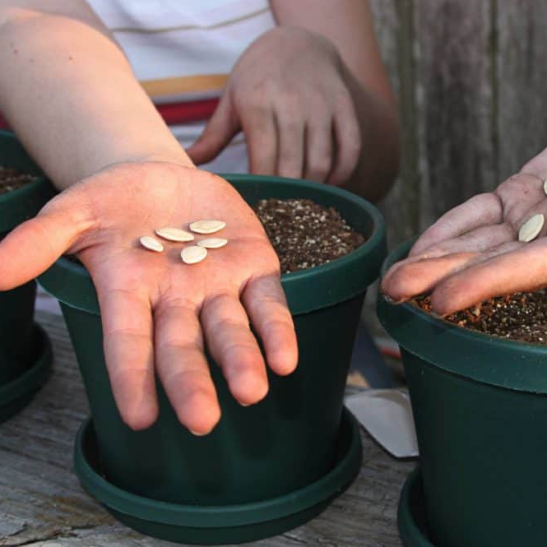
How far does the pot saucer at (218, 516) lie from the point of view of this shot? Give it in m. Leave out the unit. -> 0.926
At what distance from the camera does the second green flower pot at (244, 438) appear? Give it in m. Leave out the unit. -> 0.916
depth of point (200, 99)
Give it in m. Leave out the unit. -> 1.321
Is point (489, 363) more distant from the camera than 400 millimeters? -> yes
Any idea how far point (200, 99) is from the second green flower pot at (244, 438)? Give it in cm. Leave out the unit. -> 47.4
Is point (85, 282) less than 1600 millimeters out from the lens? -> yes
